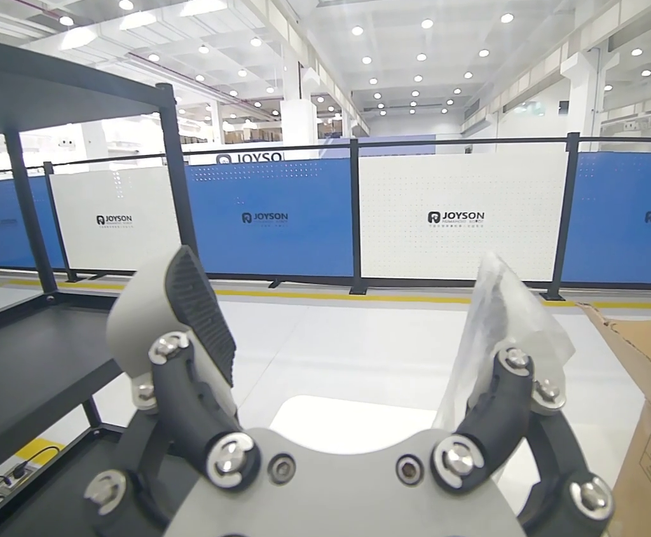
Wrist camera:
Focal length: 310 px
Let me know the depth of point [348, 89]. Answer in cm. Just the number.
866.6

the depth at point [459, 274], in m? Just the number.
2.250

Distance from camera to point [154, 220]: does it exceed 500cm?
no

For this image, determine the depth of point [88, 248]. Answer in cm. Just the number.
288.6

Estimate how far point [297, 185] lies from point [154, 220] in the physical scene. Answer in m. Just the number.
1.333

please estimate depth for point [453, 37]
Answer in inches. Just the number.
285.3

